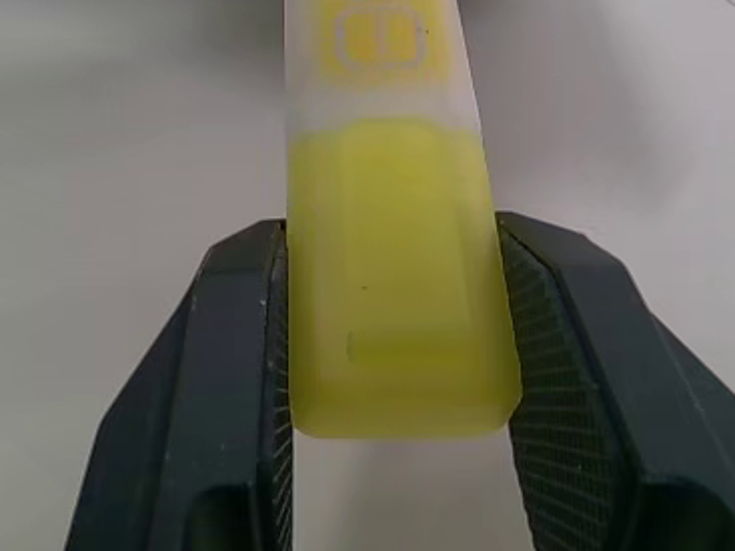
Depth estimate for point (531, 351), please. Around 79 millimeters
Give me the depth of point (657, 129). Around 203 millimeters
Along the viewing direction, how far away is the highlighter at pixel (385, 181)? Around 93 millimeters
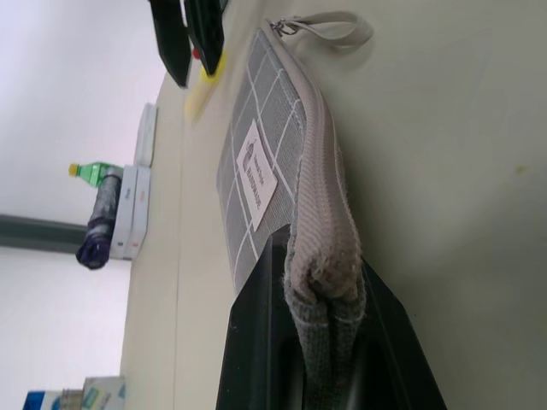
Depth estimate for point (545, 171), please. Around 77 millimeters
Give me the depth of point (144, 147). Around 740 millimeters
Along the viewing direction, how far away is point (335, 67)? Around 159 millimeters
